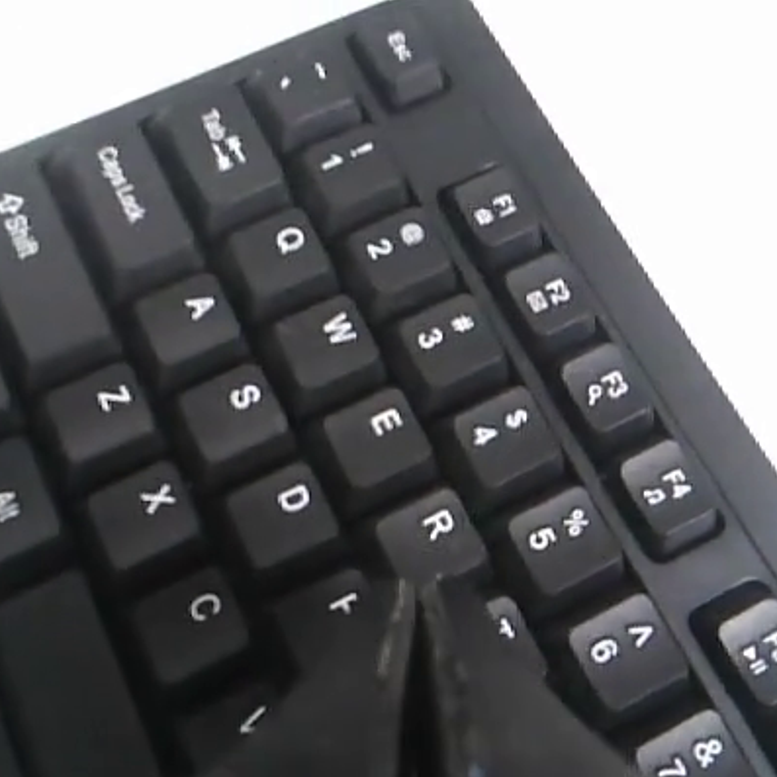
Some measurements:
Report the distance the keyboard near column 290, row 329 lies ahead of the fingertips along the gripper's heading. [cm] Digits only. 5.5
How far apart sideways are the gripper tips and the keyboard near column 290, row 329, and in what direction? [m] 0.020 to the left
